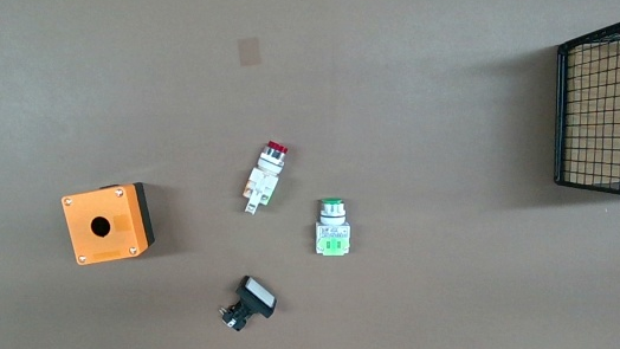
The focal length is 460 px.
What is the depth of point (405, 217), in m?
0.543
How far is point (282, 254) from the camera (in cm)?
55.5
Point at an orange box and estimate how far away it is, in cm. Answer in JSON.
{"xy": [108, 221], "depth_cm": 49.6}
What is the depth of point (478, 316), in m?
0.562
